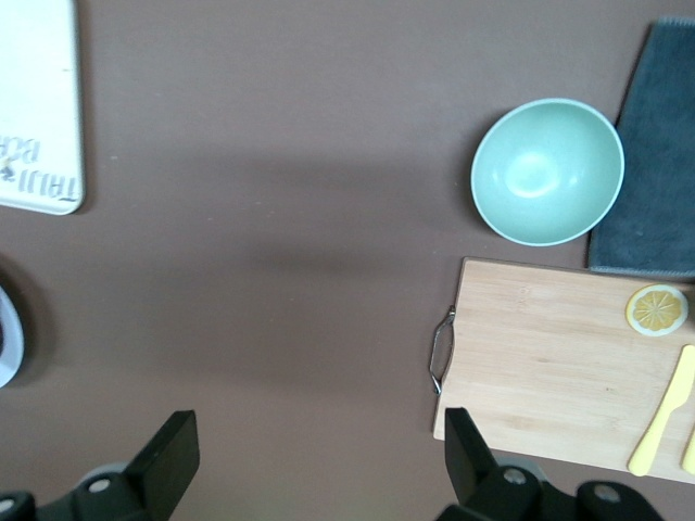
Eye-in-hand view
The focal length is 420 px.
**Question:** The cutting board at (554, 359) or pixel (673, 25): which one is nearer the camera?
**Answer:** pixel (673, 25)

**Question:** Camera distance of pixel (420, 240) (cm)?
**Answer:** ~47.0 centimetres

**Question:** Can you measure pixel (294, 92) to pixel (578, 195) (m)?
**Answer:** ~0.306 metres

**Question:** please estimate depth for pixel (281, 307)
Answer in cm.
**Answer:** ~51.6 centimetres

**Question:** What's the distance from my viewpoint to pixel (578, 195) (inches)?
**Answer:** ~16.1 inches

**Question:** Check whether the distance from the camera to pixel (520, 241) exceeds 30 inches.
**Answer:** no

